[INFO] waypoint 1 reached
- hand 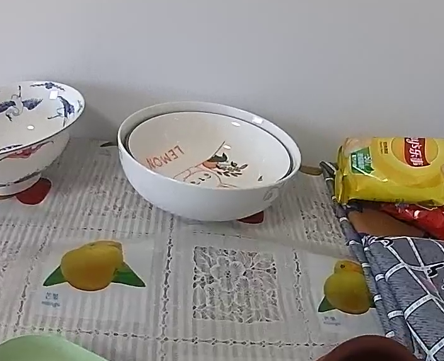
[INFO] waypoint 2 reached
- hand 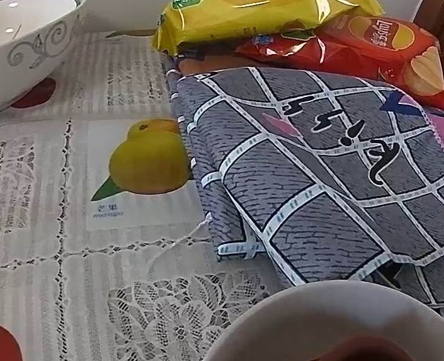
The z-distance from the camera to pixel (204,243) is 202 mm.
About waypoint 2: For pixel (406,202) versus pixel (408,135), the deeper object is pixel (408,135).
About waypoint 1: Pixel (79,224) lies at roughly 370 mm from the camera.
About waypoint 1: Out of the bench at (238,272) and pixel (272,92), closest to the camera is the bench at (238,272).
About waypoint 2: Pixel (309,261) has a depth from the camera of 146 mm.
